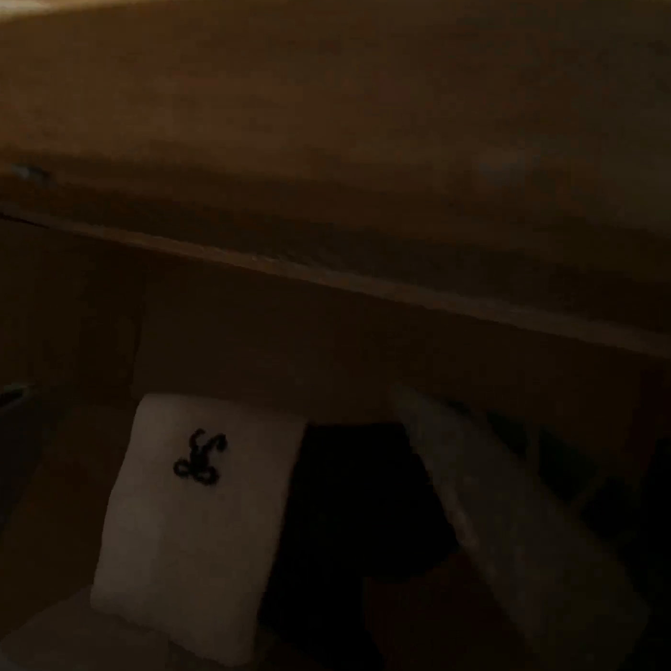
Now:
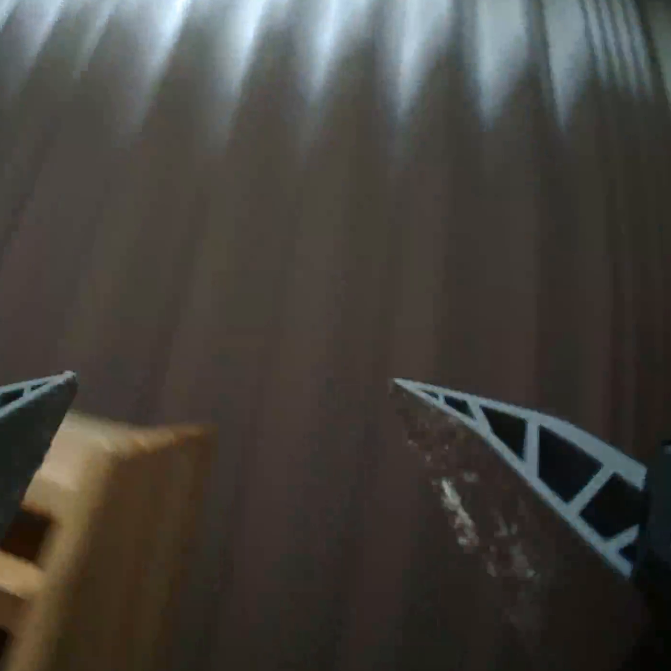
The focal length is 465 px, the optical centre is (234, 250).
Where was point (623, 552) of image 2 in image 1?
on the gripper
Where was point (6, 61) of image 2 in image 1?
out of view
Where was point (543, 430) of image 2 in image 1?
on the gripper
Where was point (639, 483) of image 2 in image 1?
on the gripper
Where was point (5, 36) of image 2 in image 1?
out of view
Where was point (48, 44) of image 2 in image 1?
out of view
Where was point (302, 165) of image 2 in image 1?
out of view
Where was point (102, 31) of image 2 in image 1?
out of view
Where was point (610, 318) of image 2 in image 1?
out of view
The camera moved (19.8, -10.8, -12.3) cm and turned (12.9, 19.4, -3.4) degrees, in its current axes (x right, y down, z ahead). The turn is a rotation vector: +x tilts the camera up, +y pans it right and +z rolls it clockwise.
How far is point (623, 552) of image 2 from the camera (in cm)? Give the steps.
Same point in image 1: it moves with the camera, so can't triangulate
Depth: about 4.8 cm
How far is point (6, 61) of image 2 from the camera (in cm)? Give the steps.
Same point in image 1: out of view, so can't triangulate
Depth: about 135.6 cm
